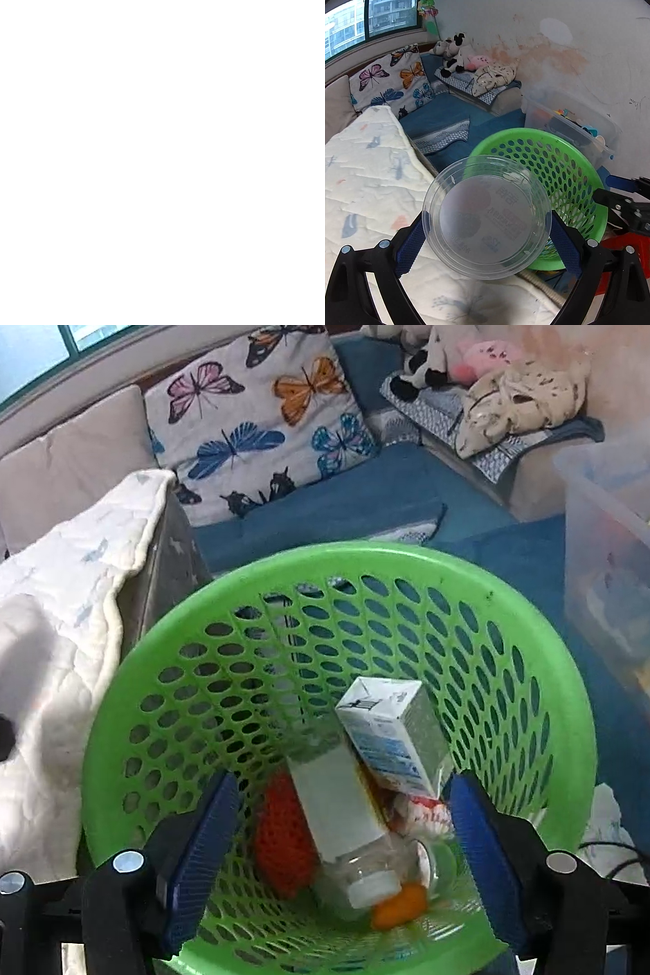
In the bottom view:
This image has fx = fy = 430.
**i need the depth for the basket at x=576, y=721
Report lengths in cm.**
Roughly 17.4 centimetres.

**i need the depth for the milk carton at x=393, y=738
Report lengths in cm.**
Roughly 32.4 centimetres.

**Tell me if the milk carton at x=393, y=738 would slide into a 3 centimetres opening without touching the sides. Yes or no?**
No.

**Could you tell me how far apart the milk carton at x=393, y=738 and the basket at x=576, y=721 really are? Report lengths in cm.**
Roughly 16.7 centimetres.

